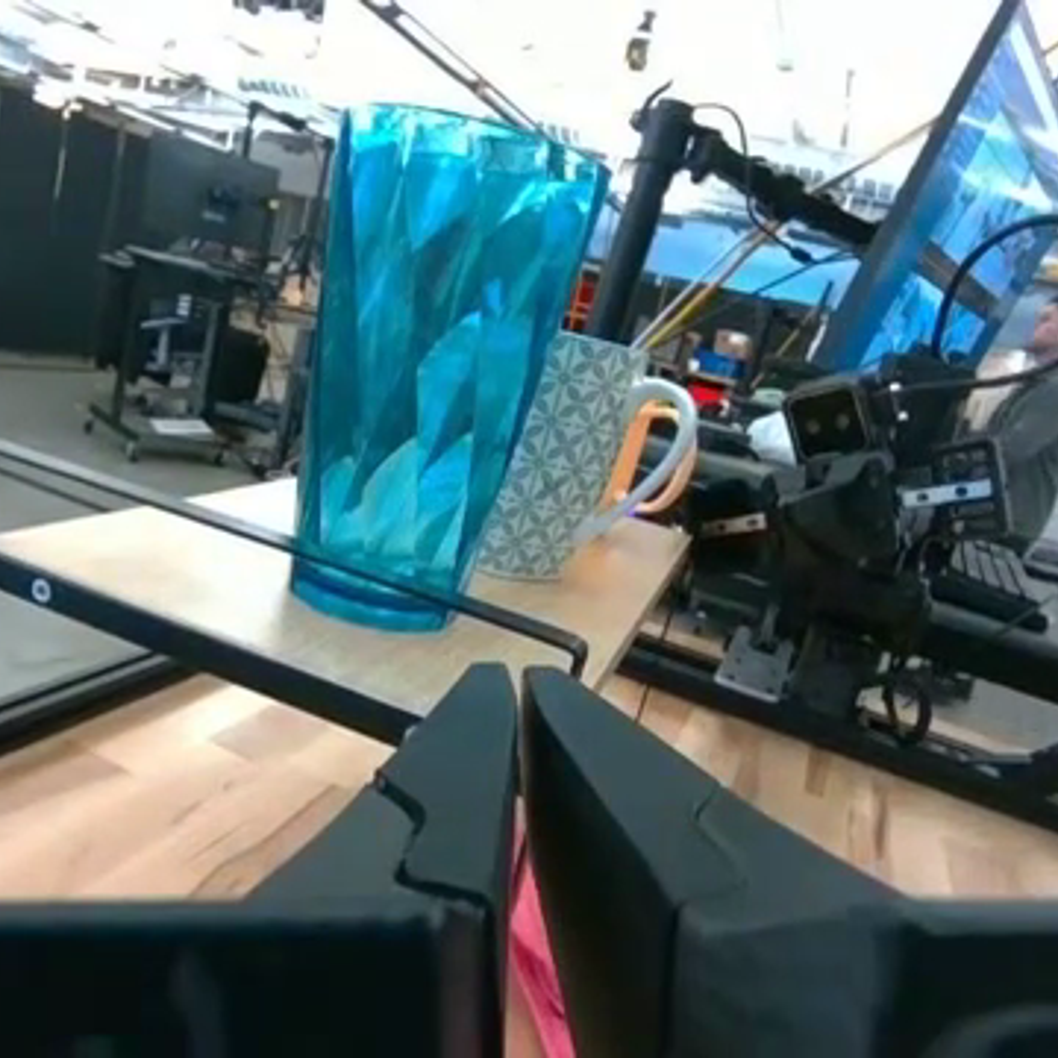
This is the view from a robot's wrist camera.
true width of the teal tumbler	0.07 m
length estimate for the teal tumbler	0.14 m
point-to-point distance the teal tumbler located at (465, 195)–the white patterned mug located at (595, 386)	0.14 m
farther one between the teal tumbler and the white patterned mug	The white patterned mug
